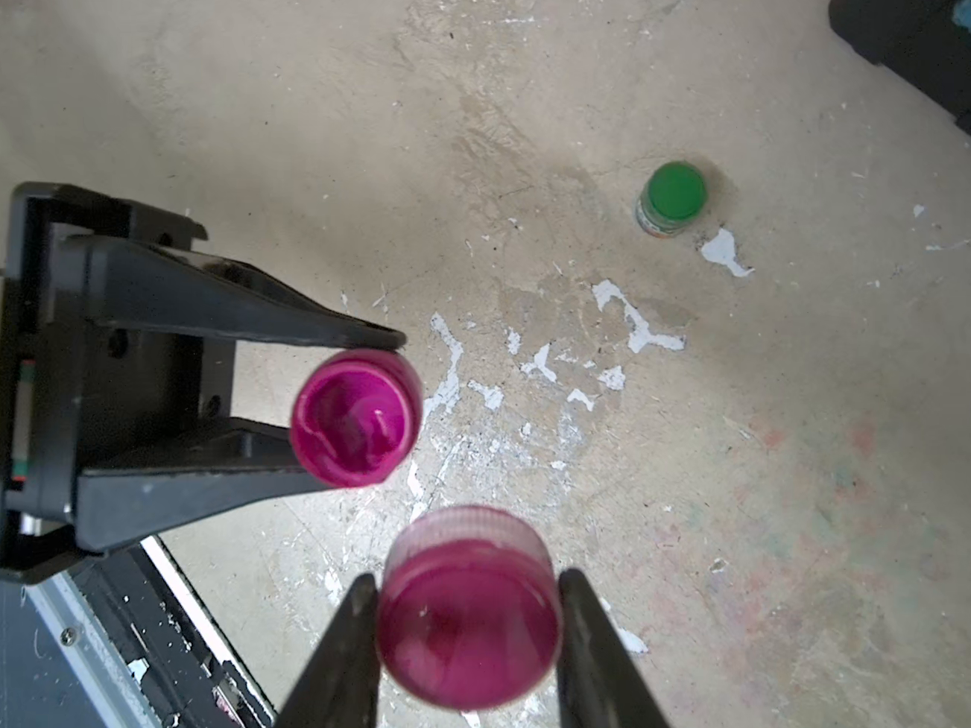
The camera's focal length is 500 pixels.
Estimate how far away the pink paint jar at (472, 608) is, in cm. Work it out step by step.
Actual size ≈ 3.1 cm
Edge pixels: (378, 608), (561, 608)
Size in the image = 561 - 378 = 183 px
Depth = focal length · actual size / size in the image = 500 · 3.1 / 183 = 8.5 cm
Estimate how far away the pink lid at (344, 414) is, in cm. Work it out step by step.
Actual size ≈ 3.0 cm
Edge pixels: (294, 406), (419, 428)
Size in the image = √((419 - 294)² + (428 - 406)²) = 127 px
Depth = focal length · actual size / size in the image = 500 · 3.0 / 127 = 11.8 cm
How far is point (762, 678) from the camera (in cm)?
27.4
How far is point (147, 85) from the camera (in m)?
0.379
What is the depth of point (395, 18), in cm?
35.8
